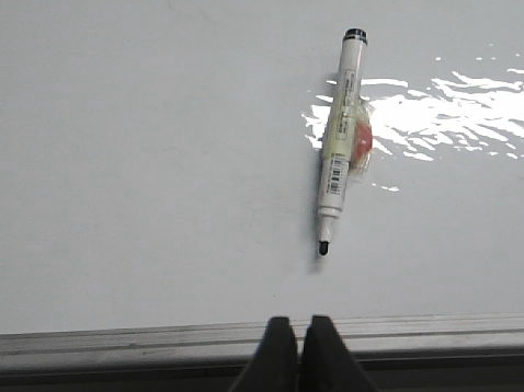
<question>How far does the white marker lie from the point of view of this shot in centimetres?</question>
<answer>30.8 centimetres</answer>
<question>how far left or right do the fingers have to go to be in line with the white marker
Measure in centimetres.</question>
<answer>2.6 centimetres right</answer>
